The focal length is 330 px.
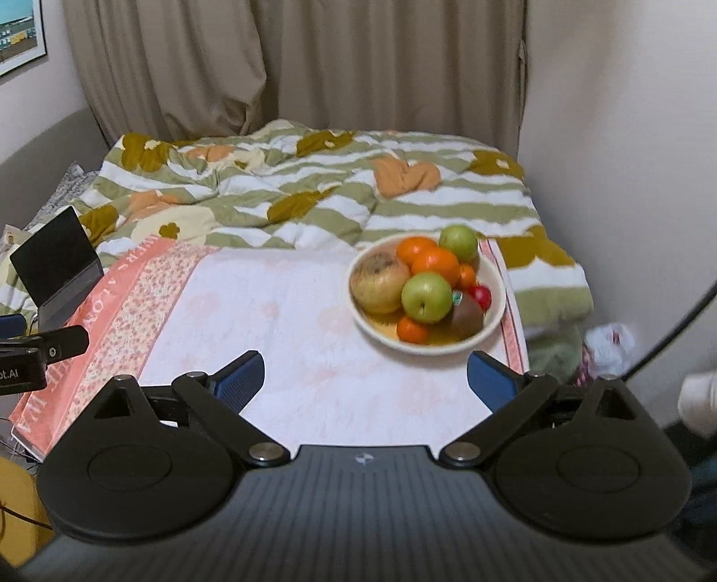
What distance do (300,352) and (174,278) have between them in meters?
0.263

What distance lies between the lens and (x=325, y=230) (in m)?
0.789

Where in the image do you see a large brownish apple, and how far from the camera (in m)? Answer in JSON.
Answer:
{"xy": [379, 282], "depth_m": 0.373}

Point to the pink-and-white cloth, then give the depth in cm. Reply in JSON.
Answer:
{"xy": [291, 323], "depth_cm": 41.4}

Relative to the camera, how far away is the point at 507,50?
3.512 ft

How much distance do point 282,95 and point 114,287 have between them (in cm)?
121.7

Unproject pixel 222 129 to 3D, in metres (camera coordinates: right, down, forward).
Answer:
(-0.669, -0.691, 1.378)

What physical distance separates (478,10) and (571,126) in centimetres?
66.4

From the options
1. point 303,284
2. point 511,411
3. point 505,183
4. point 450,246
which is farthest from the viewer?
point 505,183

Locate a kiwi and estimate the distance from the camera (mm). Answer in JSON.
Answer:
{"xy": [468, 316], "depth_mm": 363}

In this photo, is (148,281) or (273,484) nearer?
(273,484)

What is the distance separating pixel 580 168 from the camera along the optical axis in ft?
2.746

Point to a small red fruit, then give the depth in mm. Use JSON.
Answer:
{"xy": [482, 296], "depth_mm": 399}

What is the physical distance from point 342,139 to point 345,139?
0.060 feet

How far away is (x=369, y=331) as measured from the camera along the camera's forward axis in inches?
14.15

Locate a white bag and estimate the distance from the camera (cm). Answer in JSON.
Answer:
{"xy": [610, 340], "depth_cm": 64.5}

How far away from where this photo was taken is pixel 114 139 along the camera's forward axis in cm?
133.6

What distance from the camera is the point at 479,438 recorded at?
0.062m

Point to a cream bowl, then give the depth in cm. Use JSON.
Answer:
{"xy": [495, 314], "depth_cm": 37.5}

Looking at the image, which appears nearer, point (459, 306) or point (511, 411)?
point (511, 411)

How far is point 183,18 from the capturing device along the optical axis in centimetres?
95.7

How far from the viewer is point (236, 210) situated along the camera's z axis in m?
0.914

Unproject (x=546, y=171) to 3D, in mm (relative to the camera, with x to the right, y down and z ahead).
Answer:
(680, -387, 1066)
